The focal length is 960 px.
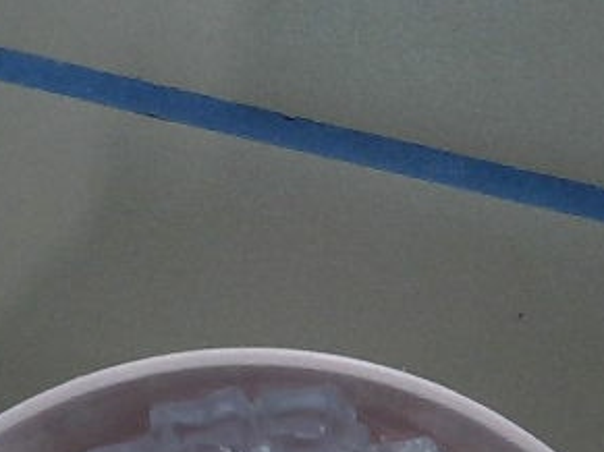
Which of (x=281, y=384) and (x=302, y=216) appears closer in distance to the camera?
(x=281, y=384)

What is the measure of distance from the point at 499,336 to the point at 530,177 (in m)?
0.049

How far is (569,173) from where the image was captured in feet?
0.964

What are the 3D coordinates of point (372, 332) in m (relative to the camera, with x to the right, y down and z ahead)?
(0.021, 0.032, 0.290)

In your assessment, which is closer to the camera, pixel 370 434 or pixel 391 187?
pixel 370 434

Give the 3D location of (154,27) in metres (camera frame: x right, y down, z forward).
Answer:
(-0.045, -0.060, 0.297)

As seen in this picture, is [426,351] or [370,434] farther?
[426,351]

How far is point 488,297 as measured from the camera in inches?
11.44

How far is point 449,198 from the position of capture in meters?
0.293

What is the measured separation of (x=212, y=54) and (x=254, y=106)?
0.066ft

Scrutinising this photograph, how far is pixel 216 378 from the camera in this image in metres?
0.205

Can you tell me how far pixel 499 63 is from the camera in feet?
0.972

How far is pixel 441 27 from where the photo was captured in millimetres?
297

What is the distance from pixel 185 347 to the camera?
0.949ft

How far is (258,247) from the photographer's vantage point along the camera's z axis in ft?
0.956

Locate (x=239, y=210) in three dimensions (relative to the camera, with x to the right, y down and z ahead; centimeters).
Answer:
(-1.9, -0.5, 29.2)

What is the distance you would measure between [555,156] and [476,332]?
2.29 inches

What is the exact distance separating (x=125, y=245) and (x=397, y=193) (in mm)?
84

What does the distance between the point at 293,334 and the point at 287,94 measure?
7.3 centimetres

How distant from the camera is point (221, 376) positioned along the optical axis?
0.203 metres

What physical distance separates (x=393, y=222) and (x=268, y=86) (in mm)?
56
